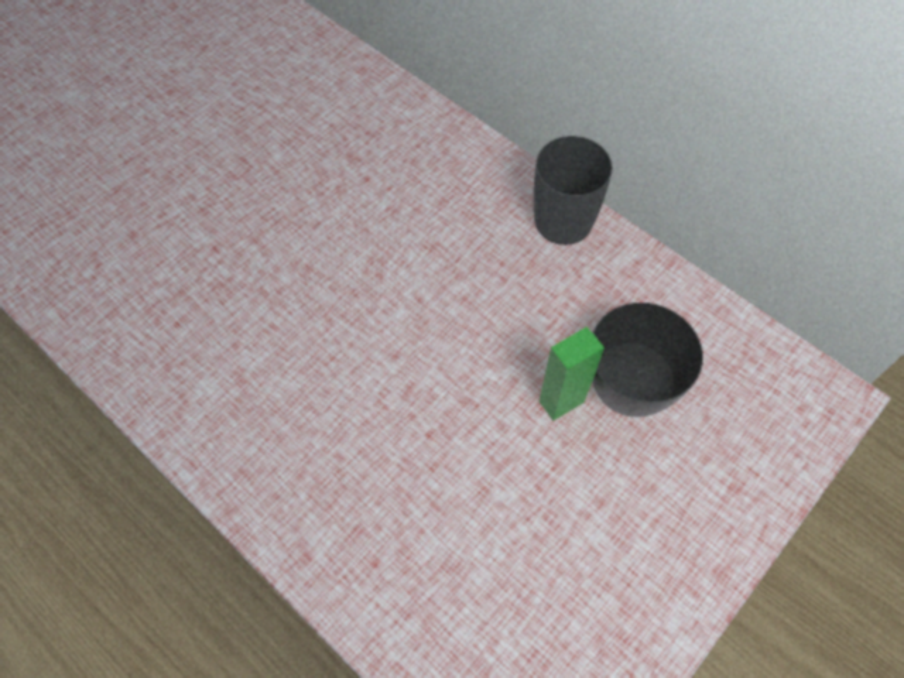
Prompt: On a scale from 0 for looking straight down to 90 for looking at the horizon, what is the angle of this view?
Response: roughly 27 degrees

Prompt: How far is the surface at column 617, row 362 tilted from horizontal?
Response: roughly 0 degrees

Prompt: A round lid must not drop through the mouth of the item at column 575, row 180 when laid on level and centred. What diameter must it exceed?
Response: roughly 91 millimeters

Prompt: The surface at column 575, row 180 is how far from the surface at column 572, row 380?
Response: roughly 330 millimeters

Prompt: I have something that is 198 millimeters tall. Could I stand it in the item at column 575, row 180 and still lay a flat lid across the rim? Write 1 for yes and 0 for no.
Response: 0

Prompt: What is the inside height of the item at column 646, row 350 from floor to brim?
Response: roughly 76 millimeters

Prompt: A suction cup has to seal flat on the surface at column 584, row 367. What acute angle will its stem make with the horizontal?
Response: roughly 1 degree

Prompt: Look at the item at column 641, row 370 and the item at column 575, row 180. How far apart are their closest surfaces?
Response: roughly 135 millimeters

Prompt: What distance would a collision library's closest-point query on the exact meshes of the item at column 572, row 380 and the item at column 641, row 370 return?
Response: roughly 5 millimeters

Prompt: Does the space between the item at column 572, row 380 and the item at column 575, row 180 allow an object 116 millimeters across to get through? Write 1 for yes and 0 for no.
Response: 1

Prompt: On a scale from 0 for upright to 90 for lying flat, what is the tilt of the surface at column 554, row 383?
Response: roughly 0 degrees

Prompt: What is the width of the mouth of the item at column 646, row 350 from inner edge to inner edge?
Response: roughly 123 millimeters

